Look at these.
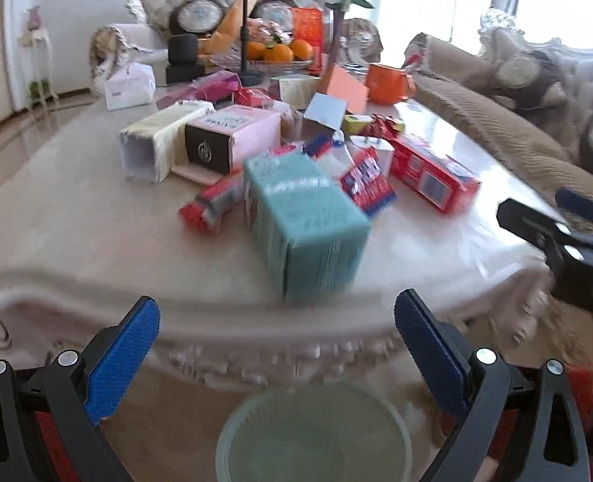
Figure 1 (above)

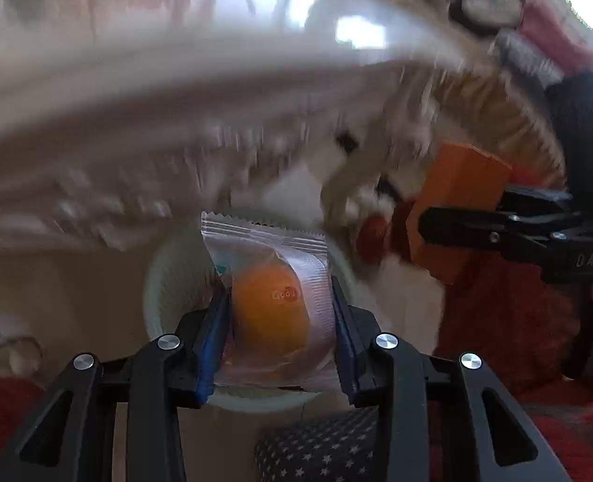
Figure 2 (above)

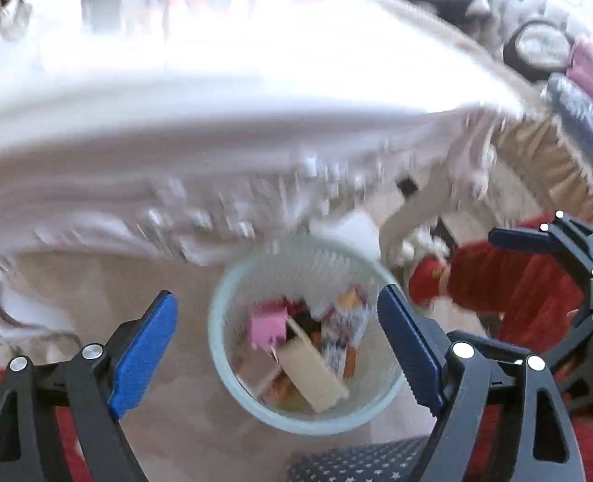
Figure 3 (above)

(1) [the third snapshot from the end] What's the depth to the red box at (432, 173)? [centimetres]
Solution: 24.8
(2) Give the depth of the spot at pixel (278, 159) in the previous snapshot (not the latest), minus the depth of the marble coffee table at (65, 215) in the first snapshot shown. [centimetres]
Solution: 10.1
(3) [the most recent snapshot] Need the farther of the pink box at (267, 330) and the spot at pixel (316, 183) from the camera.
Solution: pink box at (267, 330)
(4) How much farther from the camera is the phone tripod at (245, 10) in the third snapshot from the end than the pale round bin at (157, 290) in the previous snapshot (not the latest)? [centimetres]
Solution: 21.4
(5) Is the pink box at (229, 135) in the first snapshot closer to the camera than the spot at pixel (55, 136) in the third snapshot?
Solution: No
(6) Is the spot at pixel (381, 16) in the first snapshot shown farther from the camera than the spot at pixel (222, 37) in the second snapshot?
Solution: Yes
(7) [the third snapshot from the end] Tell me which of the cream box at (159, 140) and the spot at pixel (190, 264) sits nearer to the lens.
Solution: spot at pixel (190, 264)
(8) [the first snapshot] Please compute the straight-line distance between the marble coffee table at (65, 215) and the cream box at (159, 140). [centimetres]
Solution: 11.2
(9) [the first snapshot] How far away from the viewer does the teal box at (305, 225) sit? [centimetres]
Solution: 14.0
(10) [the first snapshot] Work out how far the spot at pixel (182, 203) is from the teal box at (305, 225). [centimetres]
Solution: 13.3
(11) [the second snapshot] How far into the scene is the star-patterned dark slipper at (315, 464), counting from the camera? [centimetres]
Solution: 20.4
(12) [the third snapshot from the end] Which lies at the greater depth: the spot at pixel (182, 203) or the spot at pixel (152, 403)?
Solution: spot at pixel (152, 403)
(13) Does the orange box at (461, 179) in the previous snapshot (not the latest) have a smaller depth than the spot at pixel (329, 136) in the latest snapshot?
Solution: Yes
